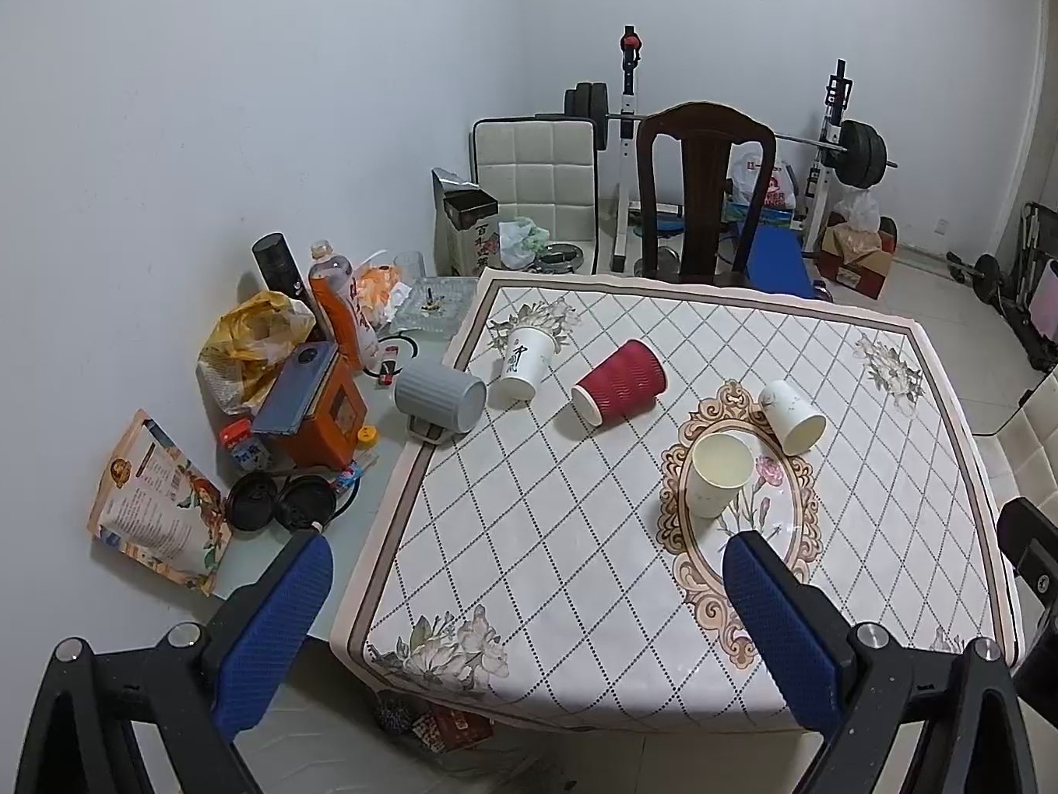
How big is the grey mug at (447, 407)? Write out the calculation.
Actual size ≈ 12.1 cm
Opposite edges: (394, 389), (479, 418)
Apparent size = √((479 - 394)² + (418 - 389)²) = 90 px
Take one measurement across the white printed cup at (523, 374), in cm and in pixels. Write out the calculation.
Actual size ≈ 10.5 cm
Opposite edges: (517, 400), (535, 328)
Apparent size = √((535 - 517)² + (400 - 328)²) = 74 px
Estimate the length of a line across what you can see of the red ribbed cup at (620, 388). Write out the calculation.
Actual size ≈ 7.8 cm
Opposite edges: (600, 363), (637, 409)
Apparent size = √((637 - 600)² + (409 - 363)²) = 59 px
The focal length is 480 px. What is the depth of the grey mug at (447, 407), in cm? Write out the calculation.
Depth = focal length × actual size / apparent size = 480 × 12.1 / 90 = 64.5 cm
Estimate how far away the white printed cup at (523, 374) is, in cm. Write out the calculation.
Depth = focal length × actual size / apparent size = 480 × 10.5 / 74 = 68.1 cm
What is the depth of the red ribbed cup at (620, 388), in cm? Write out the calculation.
Depth = focal length × actual size / apparent size = 480 × 7.8 / 59 = 63.5 cm
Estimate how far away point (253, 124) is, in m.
0.555
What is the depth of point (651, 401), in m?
0.658
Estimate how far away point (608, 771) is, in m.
0.813
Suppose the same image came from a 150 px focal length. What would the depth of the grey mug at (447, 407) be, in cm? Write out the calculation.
Depth = focal length × actual size / apparent size = 150 × 12.1 / 90 = 20.2 cm
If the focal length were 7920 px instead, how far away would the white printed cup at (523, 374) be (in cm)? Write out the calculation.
Depth = focal length × actual size / apparent size = 7920 × 10.5 / 74 = 1123.8 cm
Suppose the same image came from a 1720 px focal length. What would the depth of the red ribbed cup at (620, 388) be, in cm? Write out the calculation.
Depth = focal length × actual size / apparent size = 1720 × 7.8 / 59 = 227.4 cm
